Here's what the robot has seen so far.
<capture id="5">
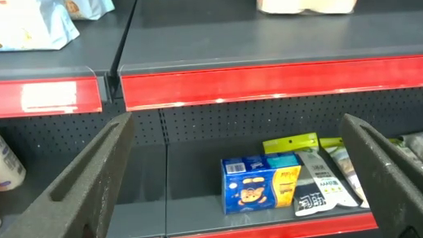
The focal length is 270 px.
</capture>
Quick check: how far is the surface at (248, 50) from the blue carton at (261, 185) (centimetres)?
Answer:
32.5
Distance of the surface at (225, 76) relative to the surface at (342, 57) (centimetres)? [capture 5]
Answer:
14.5
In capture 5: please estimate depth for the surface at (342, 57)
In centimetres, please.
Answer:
31.6
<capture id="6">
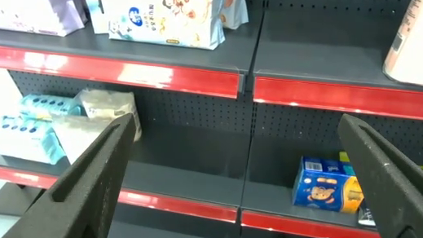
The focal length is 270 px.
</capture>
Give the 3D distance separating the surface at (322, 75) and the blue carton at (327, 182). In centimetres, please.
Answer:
32.7
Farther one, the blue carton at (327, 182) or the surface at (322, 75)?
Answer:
blue carton at (327, 182)
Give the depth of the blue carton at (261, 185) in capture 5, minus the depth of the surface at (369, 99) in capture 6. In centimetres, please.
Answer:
16.4
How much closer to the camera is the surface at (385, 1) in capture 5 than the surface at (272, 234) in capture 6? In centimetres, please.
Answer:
54.0
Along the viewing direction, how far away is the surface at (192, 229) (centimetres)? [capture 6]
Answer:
106.0
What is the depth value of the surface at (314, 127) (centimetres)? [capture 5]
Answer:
82.5
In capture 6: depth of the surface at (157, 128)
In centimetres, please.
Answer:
94.9
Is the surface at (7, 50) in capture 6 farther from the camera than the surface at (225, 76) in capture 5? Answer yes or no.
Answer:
yes
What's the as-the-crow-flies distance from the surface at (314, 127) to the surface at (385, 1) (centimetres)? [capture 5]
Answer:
42.0
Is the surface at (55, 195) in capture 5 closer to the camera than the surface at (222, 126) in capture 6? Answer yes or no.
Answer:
yes
